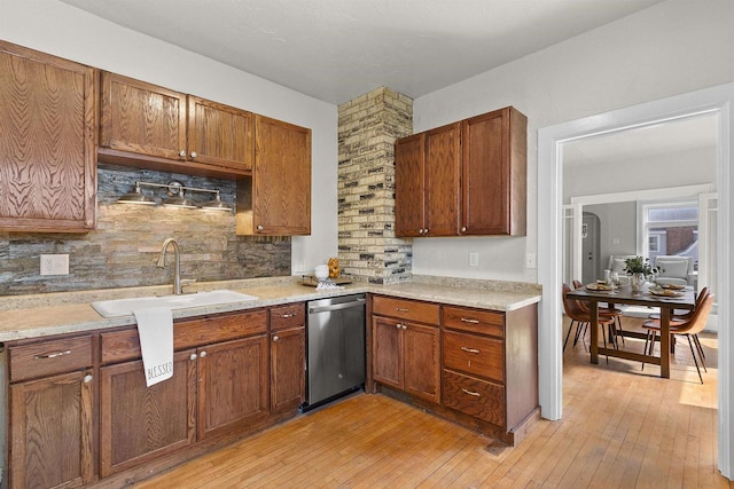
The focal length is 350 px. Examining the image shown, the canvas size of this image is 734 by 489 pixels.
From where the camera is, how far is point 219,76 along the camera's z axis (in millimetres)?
2867

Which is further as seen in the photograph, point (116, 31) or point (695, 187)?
point (695, 187)

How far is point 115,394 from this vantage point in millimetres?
1814

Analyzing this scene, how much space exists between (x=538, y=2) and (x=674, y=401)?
321cm

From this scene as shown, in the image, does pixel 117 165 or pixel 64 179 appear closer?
pixel 64 179

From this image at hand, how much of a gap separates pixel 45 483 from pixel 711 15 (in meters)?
4.23

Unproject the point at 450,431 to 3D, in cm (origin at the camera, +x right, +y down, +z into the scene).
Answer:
(58, 131, 245)

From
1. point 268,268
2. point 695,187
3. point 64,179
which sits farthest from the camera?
point 695,187

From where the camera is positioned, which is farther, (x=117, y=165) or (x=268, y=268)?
(x=268, y=268)

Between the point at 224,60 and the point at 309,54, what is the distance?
2.34 ft

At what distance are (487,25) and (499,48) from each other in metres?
0.34

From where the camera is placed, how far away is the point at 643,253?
20.2ft

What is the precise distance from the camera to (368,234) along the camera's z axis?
335 cm

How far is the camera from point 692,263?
558cm

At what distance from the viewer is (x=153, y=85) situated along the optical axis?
7.49ft

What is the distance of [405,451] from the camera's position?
2209mm

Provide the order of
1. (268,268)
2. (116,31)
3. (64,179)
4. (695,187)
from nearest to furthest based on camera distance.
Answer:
(64,179)
(116,31)
(268,268)
(695,187)

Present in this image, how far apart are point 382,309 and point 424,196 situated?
1045 millimetres

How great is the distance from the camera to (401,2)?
84.4 inches

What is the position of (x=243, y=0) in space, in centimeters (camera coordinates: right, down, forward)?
(-75, -148, 212)

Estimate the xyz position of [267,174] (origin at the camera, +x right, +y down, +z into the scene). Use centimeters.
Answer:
(-81, -57, 284)

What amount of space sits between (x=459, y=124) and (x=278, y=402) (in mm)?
2509

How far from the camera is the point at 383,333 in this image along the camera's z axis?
2.94 metres
